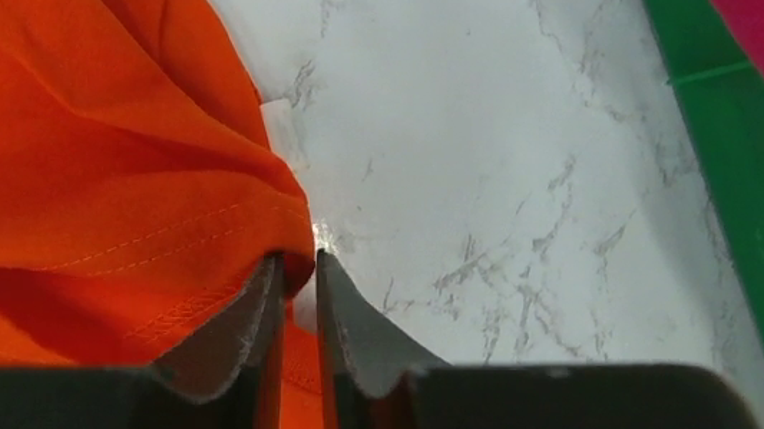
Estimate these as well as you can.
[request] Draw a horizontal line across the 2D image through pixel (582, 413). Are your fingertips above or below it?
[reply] above
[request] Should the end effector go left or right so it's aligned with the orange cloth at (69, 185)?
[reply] left
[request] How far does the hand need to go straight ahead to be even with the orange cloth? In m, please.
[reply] 0.031
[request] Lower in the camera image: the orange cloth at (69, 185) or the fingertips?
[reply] the fingertips
